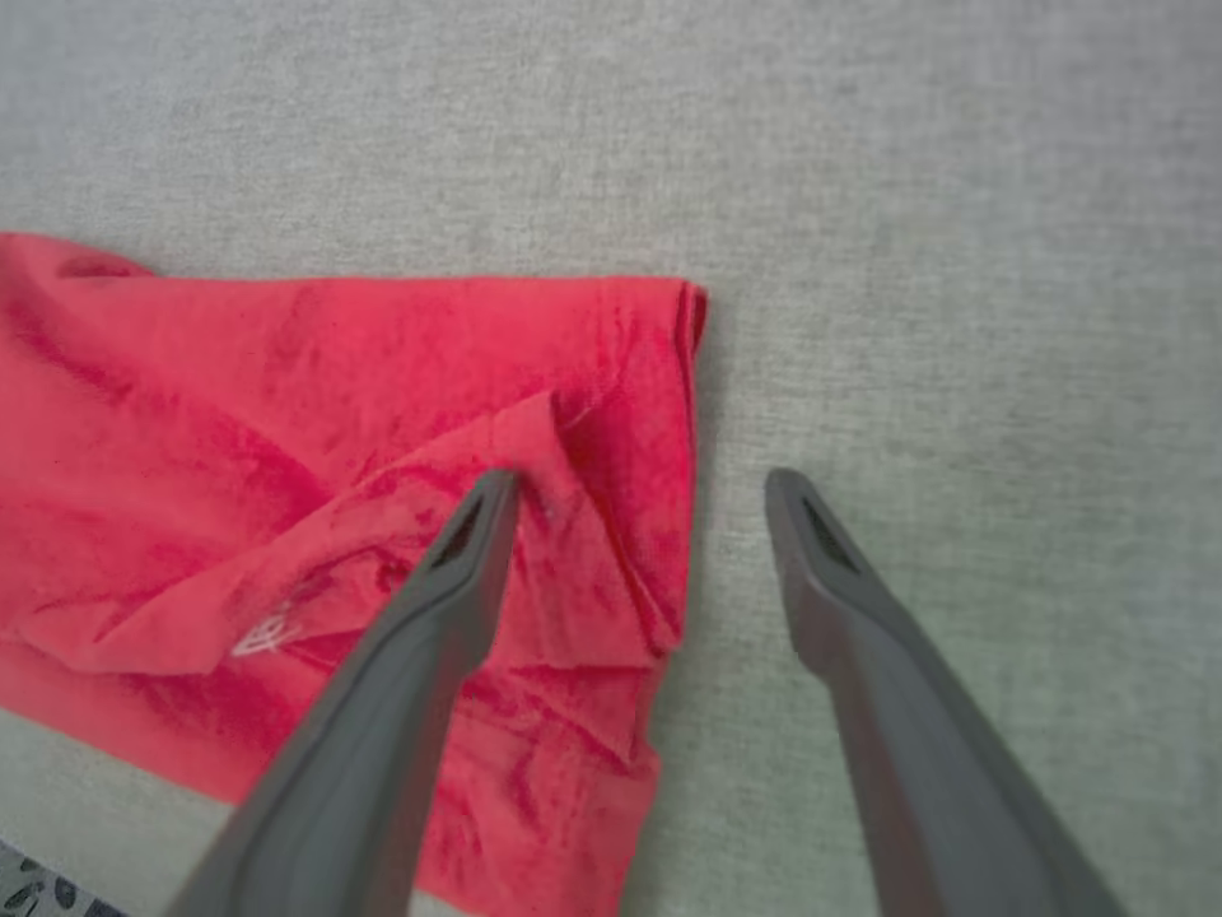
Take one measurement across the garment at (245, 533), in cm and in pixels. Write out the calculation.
Real span ≈ 12.2 cm
Edges: (227, 800), (263, 281)
Span in the image = √((263 − 227)² + (800 − 281)²) = 520 px
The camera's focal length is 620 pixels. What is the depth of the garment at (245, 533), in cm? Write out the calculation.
Distance from the camera = focal length × real span ÷ span in the image = 620 × 12.2 ÷ 520 = 14.5 cm
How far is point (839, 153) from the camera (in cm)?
12.0
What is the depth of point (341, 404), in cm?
13.9
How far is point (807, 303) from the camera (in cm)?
11.8
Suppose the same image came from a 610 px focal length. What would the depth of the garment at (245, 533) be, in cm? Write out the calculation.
Distance from the camera = focal length × real span ÷ span in the image = 610 × 12.2 ÷ 520 = 14.3 cm
